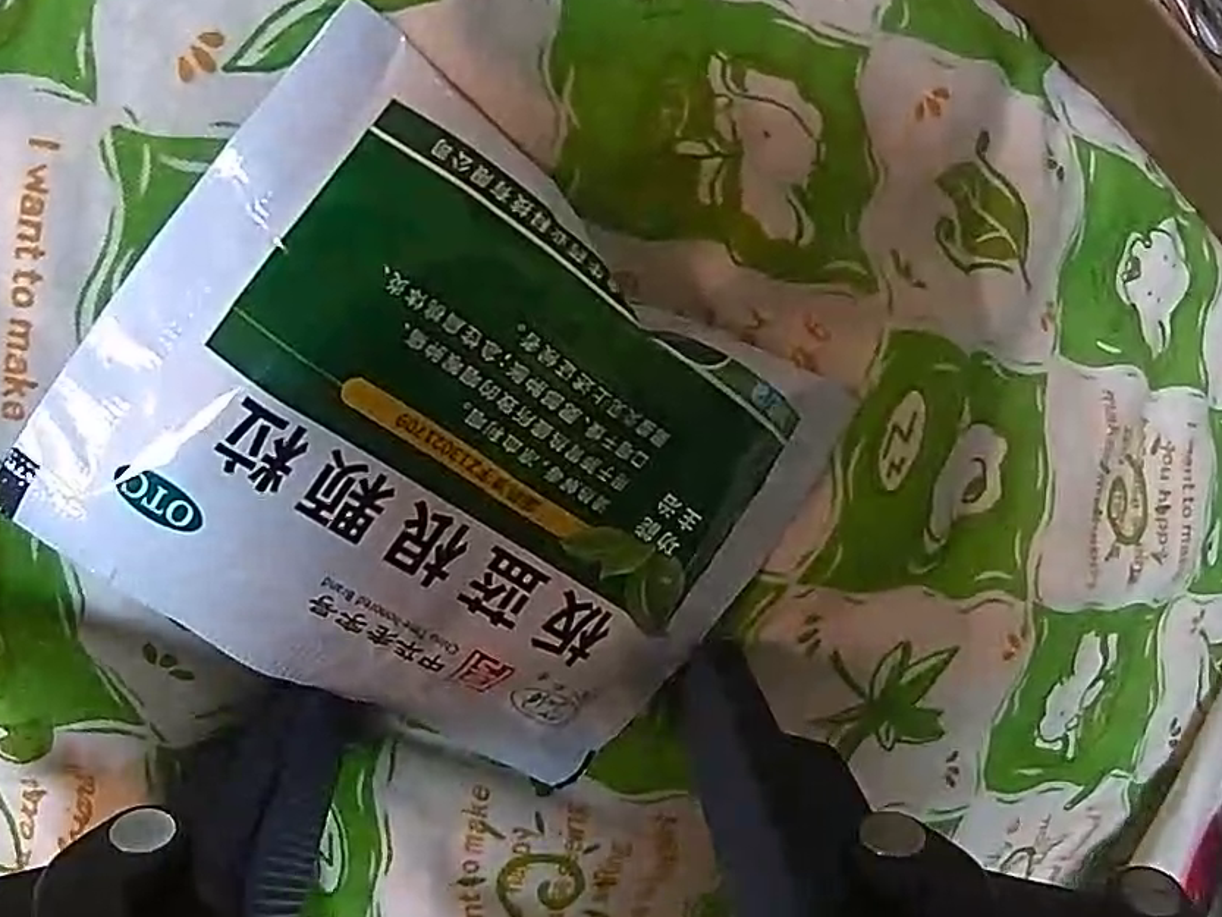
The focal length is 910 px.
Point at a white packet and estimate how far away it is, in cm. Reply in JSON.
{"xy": [364, 427], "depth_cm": 9.2}
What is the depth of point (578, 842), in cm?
11.6
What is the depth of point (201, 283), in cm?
8.6
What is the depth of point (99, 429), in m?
0.086
